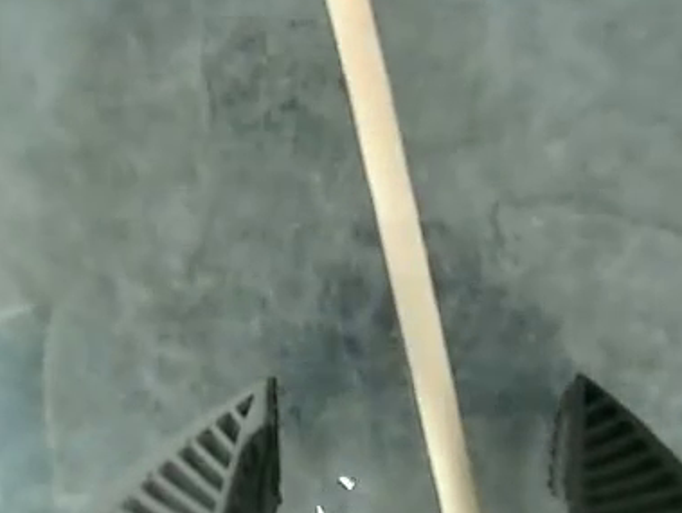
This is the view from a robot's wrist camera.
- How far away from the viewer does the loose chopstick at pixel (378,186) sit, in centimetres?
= 11.9
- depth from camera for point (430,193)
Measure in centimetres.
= 11.9
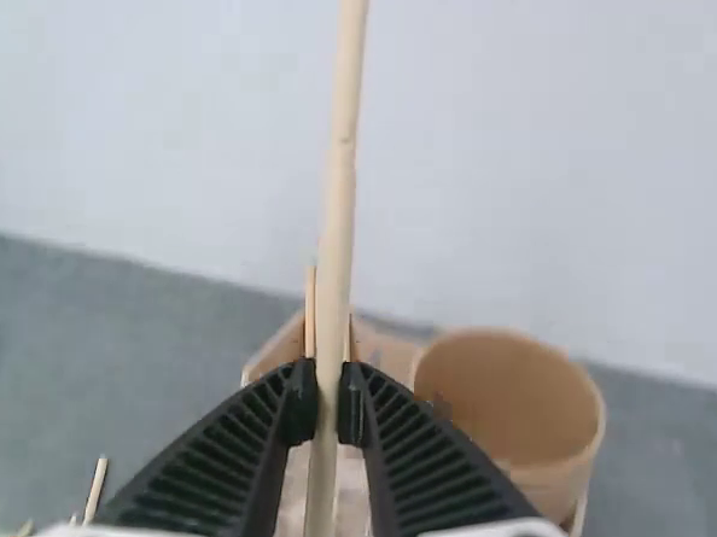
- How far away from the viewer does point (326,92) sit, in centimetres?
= 43.2
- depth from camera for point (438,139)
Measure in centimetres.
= 43.2
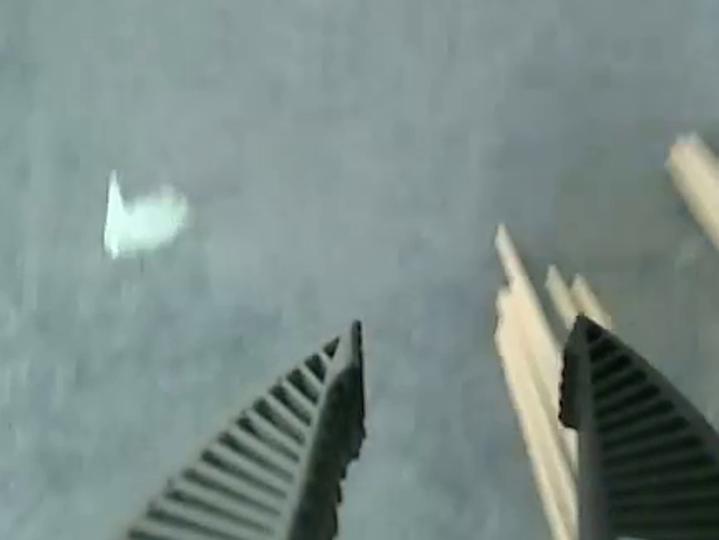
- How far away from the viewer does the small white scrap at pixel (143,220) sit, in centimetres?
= 36.0
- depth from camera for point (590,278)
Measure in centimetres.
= 32.6
